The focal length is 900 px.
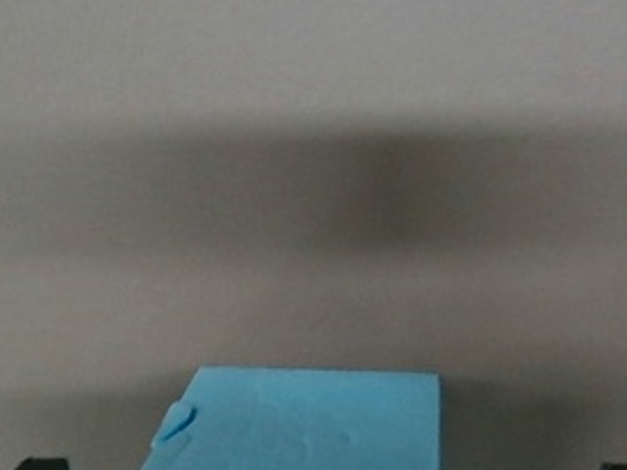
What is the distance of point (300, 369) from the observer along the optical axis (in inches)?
8.73

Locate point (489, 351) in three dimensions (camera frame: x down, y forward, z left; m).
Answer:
(0.028, 0.215, -0.043)

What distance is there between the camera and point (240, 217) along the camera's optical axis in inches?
8.35

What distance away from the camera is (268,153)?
0.207 meters

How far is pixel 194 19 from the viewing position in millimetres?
200

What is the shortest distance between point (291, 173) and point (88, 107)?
49 millimetres

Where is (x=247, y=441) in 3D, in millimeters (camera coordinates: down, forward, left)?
(41, 187, 13)

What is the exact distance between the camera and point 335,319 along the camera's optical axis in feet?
0.712

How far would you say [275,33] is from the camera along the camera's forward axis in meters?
0.198

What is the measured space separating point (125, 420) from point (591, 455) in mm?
115

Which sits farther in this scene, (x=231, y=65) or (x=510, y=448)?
(x=510, y=448)

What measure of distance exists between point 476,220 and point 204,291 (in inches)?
2.63

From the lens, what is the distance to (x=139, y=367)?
226mm

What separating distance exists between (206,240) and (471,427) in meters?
0.079

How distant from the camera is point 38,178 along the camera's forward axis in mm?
215

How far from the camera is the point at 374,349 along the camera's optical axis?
0.716 ft

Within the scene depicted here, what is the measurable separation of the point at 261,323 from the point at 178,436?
1.50 inches

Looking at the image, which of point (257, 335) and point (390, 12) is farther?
point (257, 335)

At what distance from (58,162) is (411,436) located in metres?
0.102

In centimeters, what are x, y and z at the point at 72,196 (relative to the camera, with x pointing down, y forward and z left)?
(-0.9, 21.5, 5.6)
